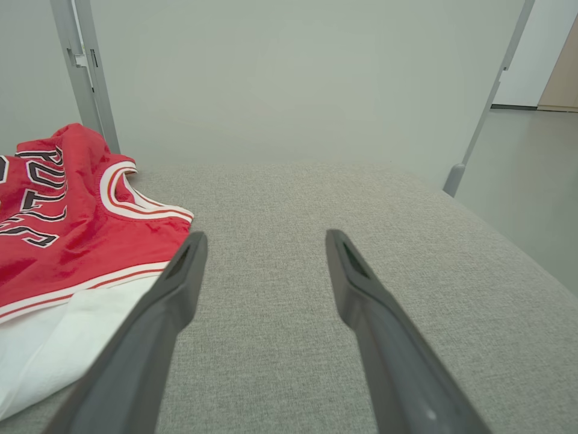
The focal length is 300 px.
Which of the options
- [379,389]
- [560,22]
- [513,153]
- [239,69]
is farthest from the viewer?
[560,22]

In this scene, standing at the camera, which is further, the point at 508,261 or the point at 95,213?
the point at 508,261

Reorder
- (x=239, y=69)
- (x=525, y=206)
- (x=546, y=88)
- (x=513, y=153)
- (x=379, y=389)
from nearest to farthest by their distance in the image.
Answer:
(x=379, y=389), (x=239, y=69), (x=525, y=206), (x=513, y=153), (x=546, y=88)

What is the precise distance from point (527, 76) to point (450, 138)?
135.25 inches

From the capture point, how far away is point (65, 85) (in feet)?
1.964

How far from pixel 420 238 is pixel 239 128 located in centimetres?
53.5

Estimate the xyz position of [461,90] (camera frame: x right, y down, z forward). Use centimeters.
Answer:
(44.1, -32.6, 80.5)

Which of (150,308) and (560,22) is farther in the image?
(560,22)

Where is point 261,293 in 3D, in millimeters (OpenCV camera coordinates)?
(-23, 62, 240)

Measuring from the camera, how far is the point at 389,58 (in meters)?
0.721

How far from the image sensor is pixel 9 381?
0.150 metres

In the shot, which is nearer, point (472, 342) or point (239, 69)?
point (472, 342)

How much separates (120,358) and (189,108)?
0.717 meters

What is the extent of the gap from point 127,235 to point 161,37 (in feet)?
1.750

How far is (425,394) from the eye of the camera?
5.9 centimetres

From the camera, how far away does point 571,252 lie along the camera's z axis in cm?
149.6

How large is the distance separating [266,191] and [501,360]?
0.273 meters

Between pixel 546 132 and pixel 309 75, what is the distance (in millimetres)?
3491

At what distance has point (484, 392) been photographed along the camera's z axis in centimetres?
20.5

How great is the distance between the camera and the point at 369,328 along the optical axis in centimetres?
7.4

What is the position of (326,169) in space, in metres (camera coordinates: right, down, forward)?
(0.058, -0.075, 0.482)

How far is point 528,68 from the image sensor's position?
3.285m

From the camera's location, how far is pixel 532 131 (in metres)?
3.115
